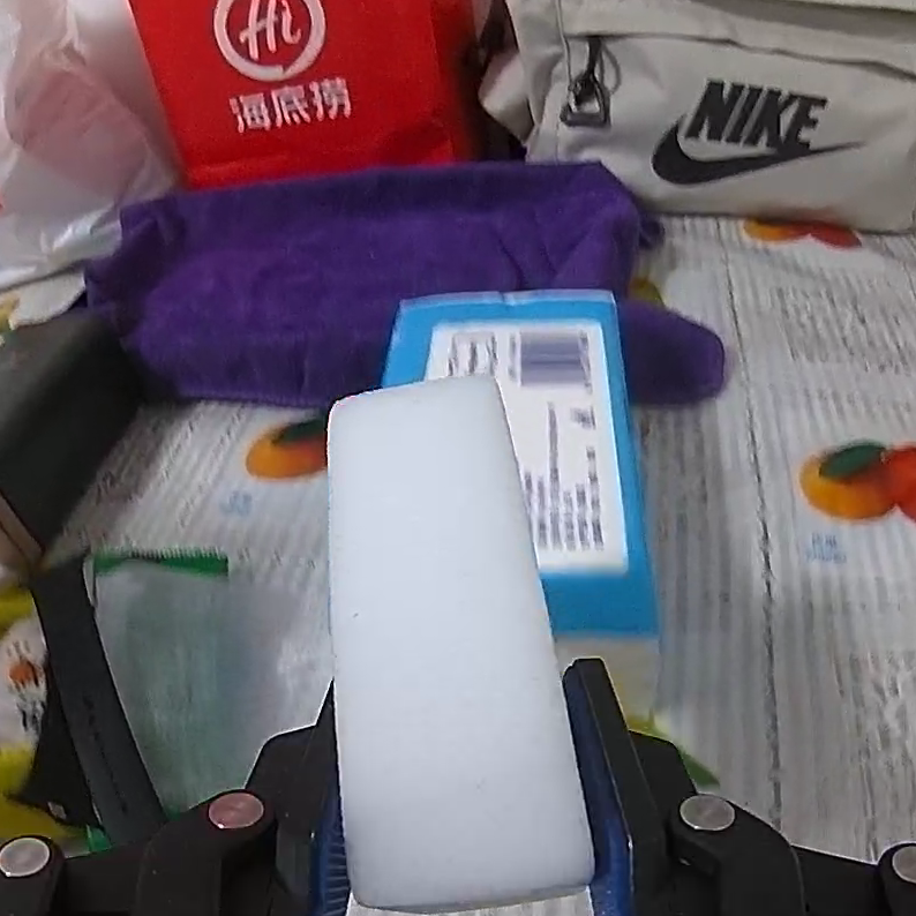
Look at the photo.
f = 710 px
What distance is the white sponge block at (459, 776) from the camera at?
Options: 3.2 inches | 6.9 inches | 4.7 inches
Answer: 3.2 inches
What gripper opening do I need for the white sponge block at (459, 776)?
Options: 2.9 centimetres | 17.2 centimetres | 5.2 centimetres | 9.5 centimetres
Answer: 2.9 centimetres
